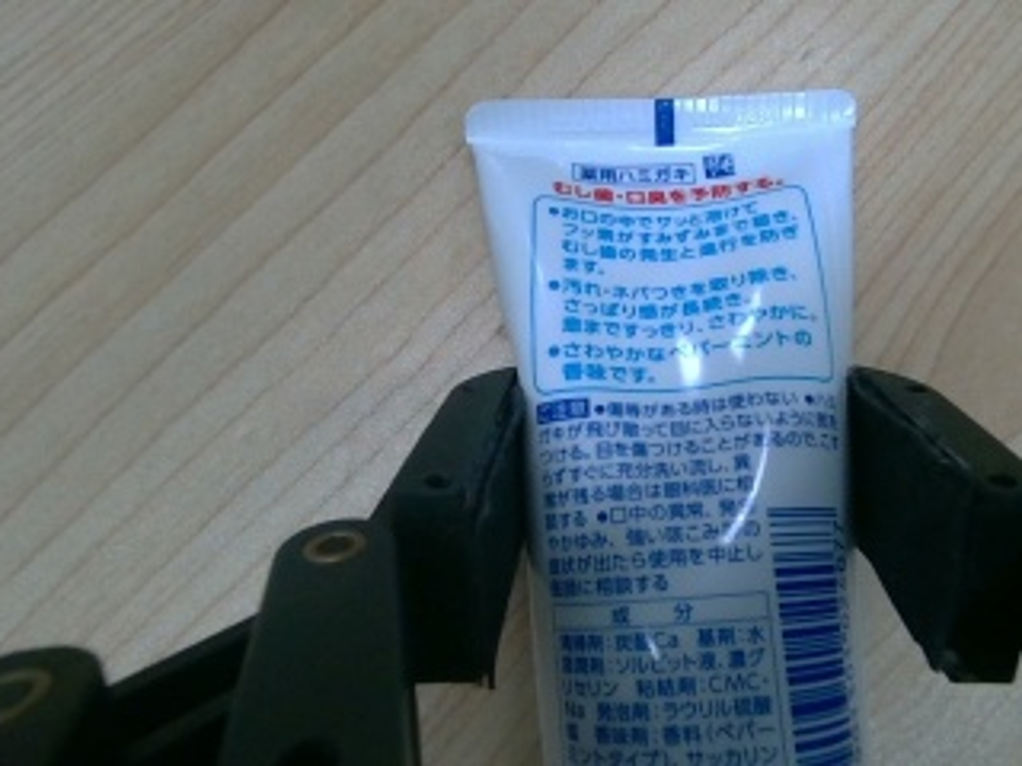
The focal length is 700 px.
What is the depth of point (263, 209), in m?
0.114
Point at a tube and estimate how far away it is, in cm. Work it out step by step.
Position in the image: (665, 202)
Endpoints: (530, 429), (846, 427)
Size in the image = sqrt((846 - 530)^2 + (429 - 427)^2) = 316 px
Real size: about 3.8 cm
Depth = focal length * real size / size in the image = 700 * 3.8 / 316 = 8.4 cm
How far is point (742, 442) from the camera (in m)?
0.078
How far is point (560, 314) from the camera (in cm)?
8.5
